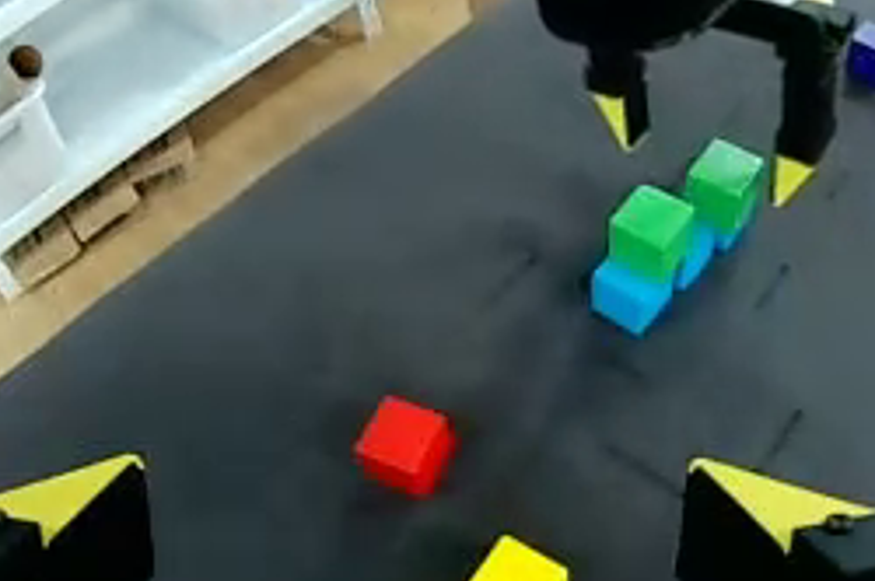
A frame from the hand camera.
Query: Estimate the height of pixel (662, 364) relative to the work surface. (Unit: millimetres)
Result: 0 mm
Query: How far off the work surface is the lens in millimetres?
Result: 315 mm
